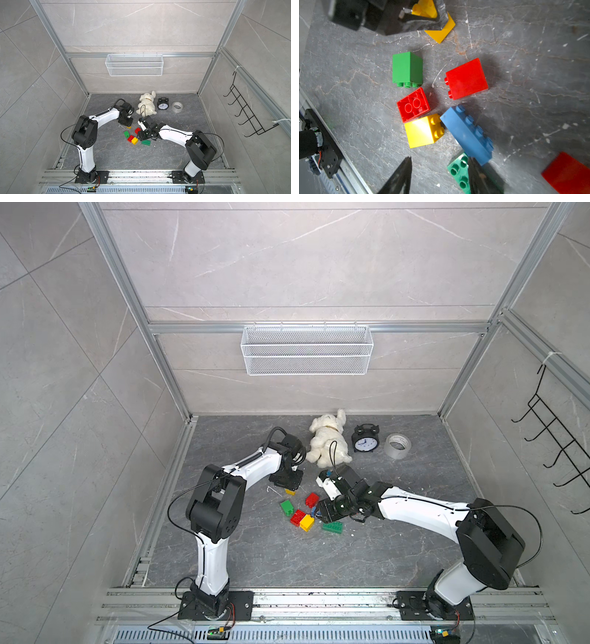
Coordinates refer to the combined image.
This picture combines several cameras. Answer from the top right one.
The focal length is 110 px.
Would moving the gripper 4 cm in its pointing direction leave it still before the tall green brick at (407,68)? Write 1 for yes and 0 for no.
1

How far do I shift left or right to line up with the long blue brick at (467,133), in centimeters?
right 2.7

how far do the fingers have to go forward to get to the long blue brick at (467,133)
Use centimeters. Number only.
2.8

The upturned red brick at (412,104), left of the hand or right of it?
left

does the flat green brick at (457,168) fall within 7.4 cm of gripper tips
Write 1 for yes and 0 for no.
1

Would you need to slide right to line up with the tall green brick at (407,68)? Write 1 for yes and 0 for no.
0

